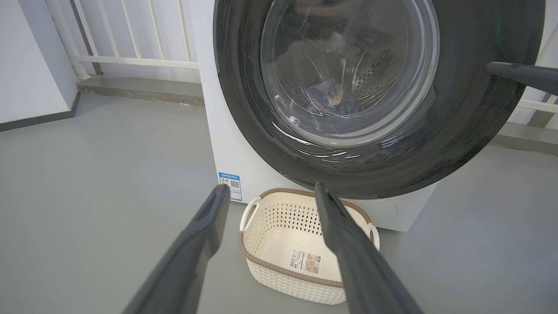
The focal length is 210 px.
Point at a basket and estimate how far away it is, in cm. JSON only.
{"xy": [307, 276], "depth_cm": 35.9}
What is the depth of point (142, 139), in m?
0.995
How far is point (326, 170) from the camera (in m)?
0.467
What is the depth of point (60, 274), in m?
0.477
